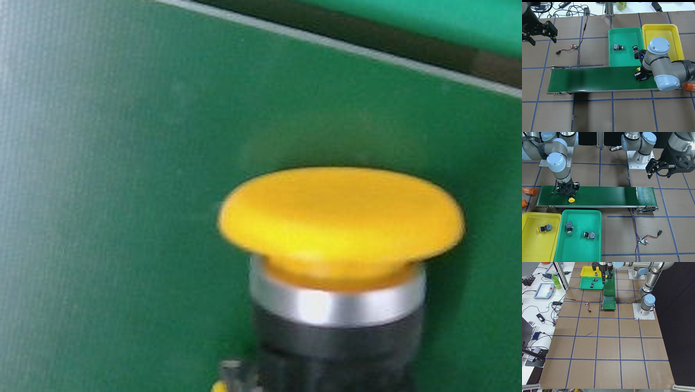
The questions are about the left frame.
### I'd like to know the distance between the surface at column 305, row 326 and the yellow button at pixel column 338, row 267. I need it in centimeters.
1 cm

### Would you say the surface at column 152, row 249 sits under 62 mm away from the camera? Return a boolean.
false

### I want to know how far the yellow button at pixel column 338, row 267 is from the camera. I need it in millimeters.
118 mm

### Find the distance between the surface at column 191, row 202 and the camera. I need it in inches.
5 in

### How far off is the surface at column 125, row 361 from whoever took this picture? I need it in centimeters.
15 cm

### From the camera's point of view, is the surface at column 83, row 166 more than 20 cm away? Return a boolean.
false

